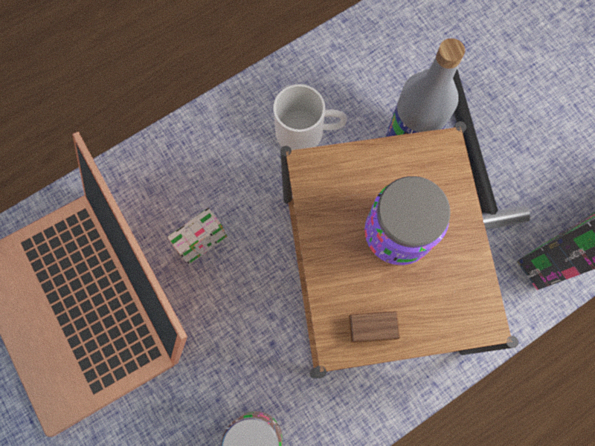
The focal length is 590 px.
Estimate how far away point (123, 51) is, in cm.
206.6
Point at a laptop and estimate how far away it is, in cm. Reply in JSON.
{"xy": [82, 307], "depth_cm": 88.5}
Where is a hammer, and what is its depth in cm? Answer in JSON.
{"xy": [481, 172], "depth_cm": 93.0}
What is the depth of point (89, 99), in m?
2.018
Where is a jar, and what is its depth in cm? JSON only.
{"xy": [407, 220], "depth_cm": 61.9}
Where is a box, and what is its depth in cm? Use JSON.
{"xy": [198, 236], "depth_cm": 85.6}
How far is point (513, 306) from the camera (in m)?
0.901
